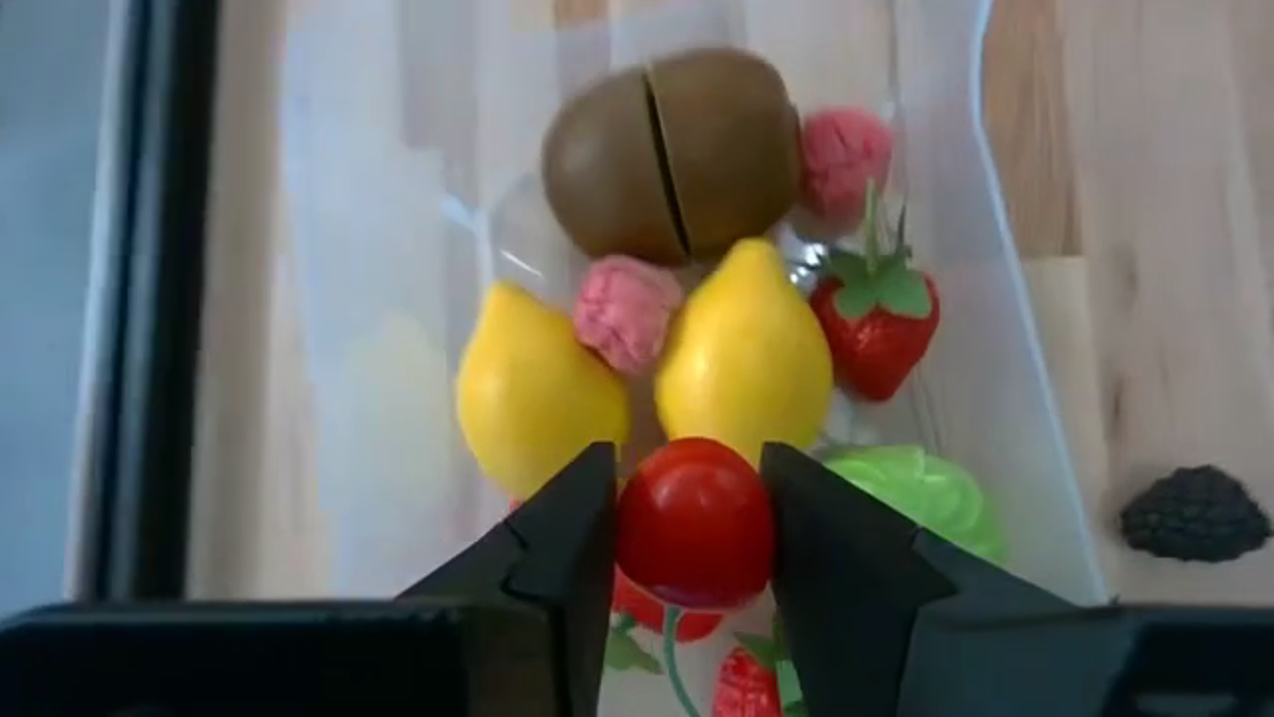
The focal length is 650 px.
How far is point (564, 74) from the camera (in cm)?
20.6
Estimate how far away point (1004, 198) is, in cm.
18.2
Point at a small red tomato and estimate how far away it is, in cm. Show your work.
Location: (697, 518)
Opposite edges: (695, 439), (695, 608)
Span in pixels = 608 - 439 = 169 px
True span ≈ 2.4 cm
Depth = focal length · true span / span in pixels = 650 · 2.4 / 169 = 9.2 cm
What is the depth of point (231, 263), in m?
0.21
